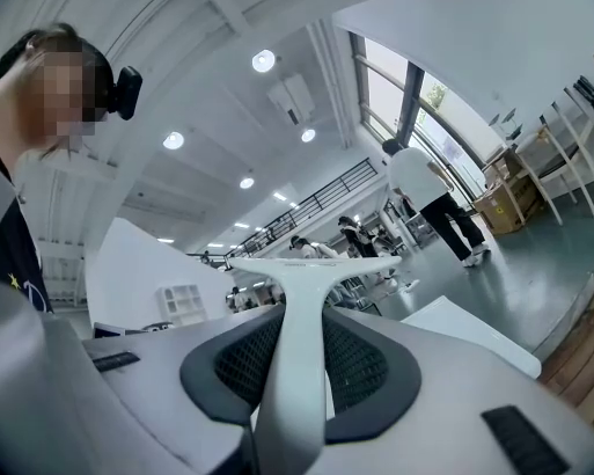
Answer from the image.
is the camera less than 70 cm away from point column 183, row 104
No.

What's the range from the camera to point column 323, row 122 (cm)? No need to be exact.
Along the camera's viewing axis, point column 323, row 122 is 533 cm out.

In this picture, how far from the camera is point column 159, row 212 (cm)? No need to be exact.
Point column 159, row 212 is at a depth of 614 cm.

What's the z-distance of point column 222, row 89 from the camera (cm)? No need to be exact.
In this image, the depth of point column 222, row 89 is roughly 332 cm.

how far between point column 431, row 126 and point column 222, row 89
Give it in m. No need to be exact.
Point column 222, row 89 lies at a distance from point column 431, row 126 of about 4.89 m.

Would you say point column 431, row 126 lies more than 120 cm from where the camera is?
Yes.

